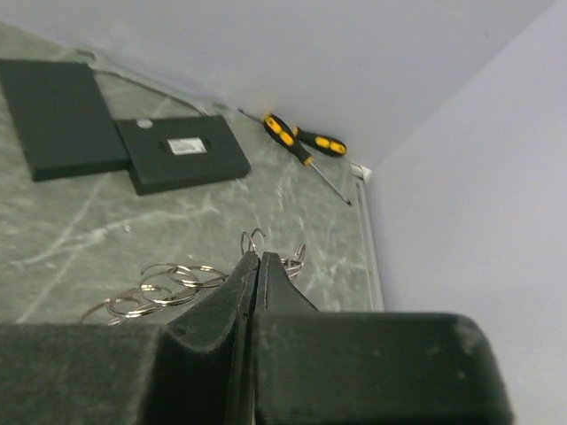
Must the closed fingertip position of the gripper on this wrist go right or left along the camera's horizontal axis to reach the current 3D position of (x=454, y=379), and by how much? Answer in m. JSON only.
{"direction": "right", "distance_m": 0.021}

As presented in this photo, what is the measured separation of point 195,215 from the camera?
481 millimetres

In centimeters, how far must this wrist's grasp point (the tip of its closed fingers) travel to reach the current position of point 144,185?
33.4

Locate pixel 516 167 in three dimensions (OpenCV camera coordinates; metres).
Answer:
(0.284, -0.055, 0.471)

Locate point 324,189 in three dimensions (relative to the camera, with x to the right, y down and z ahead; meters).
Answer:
(0.067, -0.037, 0.628)

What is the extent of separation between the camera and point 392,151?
2.279 ft

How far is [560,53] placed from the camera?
0.46m

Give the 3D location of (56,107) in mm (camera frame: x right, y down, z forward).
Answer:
(-261, -120, 433)

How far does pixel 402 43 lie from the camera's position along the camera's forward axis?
21.01 inches

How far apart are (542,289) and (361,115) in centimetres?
36.2

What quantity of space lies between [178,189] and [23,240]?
17.7 centimetres

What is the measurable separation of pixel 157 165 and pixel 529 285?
444 mm

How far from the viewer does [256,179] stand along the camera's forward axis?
1.852ft

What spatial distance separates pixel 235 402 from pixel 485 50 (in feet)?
2.02

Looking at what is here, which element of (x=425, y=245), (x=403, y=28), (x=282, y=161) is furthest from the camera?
(x=282, y=161)

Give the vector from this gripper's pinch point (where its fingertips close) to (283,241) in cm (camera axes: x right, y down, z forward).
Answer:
(0.7, 2.1, 37.8)

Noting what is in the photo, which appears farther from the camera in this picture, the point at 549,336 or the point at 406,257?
the point at 406,257

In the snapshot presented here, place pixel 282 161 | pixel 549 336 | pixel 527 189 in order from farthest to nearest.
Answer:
1. pixel 282 161
2. pixel 527 189
3. pixel 549 336

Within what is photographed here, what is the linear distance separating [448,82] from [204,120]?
370 mm

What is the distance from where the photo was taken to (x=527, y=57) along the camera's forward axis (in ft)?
1.64

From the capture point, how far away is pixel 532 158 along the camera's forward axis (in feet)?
1.50

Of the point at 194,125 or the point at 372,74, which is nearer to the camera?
the point at 194,125

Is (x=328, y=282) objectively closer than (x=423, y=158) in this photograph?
Yes

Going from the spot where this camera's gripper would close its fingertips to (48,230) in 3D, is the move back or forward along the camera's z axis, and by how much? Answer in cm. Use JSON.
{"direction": "forward", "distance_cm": 23.6}

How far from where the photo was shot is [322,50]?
54.2 cm

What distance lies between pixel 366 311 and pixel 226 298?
47.6cm

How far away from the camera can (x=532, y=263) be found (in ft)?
1.38
